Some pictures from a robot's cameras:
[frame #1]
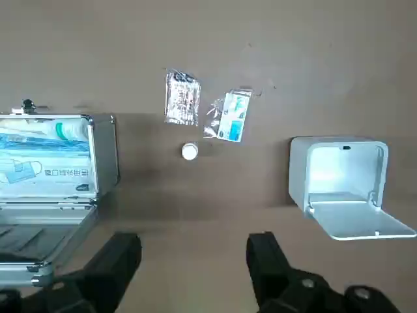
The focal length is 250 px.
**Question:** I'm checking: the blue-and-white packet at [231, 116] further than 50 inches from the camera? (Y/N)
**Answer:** N

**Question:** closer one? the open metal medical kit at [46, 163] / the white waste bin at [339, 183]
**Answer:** the open metal medical kit

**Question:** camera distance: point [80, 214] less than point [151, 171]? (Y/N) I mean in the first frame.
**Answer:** Y

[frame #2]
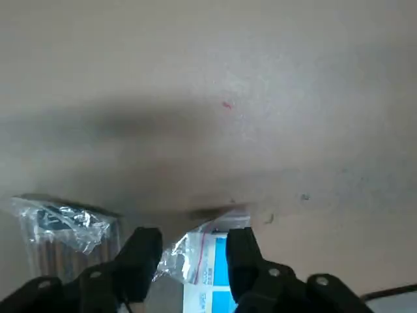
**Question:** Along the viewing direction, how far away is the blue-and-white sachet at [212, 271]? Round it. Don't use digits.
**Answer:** nine inches

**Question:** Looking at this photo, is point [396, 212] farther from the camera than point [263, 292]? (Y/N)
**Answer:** Y

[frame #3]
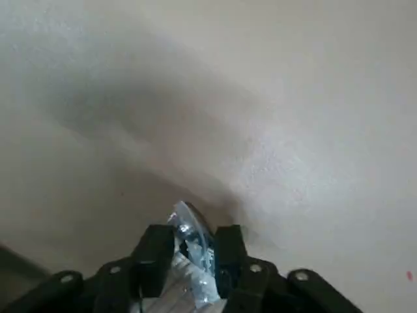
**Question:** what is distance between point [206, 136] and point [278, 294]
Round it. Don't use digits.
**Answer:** four inches

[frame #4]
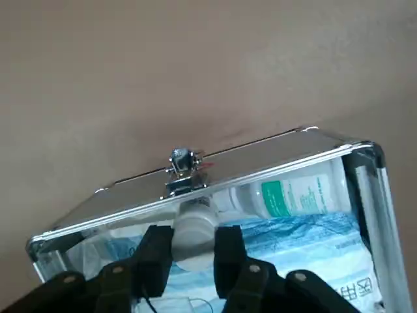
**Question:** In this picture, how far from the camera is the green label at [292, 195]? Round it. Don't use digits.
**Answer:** seven inches

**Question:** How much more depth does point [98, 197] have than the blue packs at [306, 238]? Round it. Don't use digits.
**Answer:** three inches

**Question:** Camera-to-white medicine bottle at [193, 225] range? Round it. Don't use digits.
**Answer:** five inches

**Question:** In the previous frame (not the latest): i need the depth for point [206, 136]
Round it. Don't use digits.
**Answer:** six inches

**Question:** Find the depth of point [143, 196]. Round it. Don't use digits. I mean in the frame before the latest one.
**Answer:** seven inches

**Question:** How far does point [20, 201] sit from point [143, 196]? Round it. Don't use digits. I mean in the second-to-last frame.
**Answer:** three inches

